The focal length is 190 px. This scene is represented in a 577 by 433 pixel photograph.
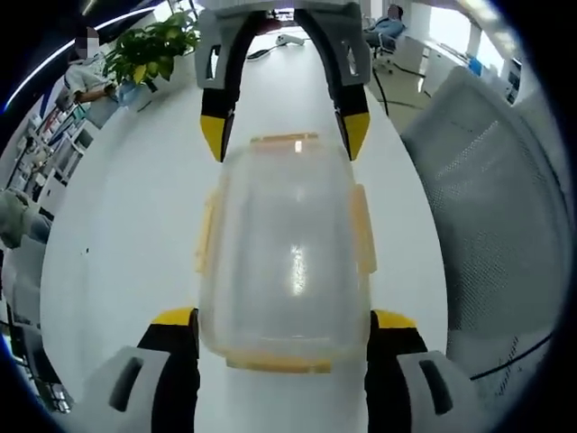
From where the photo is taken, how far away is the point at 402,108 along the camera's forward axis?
146.8 cm

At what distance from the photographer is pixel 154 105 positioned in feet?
1.45

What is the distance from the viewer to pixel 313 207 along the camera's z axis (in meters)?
0.17

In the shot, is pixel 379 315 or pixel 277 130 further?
pixel 277 130

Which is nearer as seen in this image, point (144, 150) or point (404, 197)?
point (404, 197)

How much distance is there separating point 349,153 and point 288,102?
0.24 metres

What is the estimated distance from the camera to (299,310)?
135 millimetres

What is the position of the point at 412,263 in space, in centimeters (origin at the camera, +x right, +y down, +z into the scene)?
(13.7, 4.4, 17.1)

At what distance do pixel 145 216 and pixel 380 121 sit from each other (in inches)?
16.37

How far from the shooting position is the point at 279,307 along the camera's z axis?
138 millimetres

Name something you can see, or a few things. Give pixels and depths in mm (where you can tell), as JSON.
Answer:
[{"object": "clear plastic container", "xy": [287, 253]}, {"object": "white worktop", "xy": [126, 235], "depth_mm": 227}, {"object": "leafy green plant", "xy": [153, 45]}, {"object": "grey mesh chair", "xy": [491, 207]}]

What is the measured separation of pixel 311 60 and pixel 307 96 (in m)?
0.27

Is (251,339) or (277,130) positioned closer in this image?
(251,339)

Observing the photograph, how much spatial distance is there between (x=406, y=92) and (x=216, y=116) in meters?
2.70

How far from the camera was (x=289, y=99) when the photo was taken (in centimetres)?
31.4

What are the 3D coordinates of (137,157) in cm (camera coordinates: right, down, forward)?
(-33.4, -14.8, 31.3)

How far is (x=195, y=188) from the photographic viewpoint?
0.797 feet

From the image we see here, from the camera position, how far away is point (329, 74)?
9.8 cm
